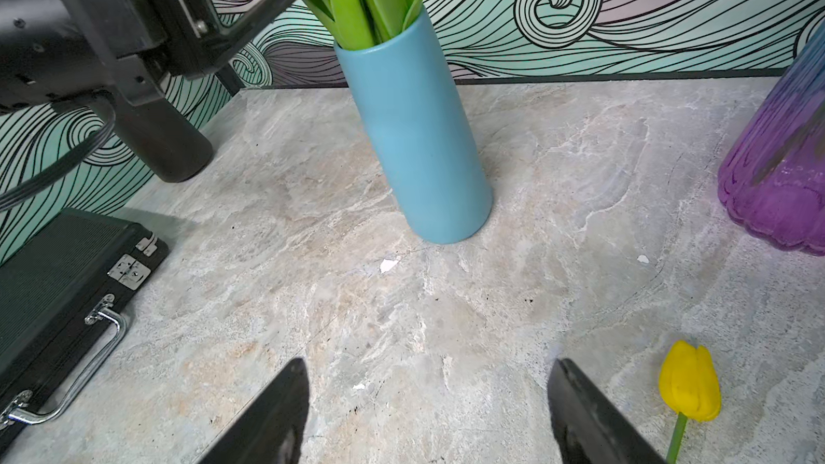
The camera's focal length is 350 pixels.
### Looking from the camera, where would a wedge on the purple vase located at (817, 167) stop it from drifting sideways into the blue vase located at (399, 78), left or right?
Left

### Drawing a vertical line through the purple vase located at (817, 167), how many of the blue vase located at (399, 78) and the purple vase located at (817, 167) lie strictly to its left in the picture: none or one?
One

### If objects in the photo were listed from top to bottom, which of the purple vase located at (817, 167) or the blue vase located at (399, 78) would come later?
The purple vase

